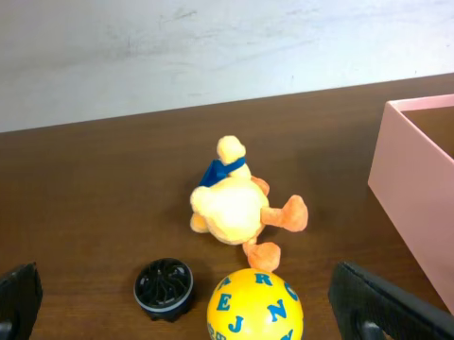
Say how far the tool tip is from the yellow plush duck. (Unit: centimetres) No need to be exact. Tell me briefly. Approximately 19 cm.
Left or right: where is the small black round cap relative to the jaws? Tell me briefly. Going by the photo, left.
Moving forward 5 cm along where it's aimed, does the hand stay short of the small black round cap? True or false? true
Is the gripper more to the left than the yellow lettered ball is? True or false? true
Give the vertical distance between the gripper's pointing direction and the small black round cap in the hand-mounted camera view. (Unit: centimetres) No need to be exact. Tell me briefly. You need 13 cm down.
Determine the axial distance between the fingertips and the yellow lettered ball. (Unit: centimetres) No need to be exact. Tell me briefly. Roughly 7 cm ahead of the tips.
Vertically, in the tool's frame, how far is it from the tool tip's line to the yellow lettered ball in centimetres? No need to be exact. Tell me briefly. Shift 10 cm down to line up.
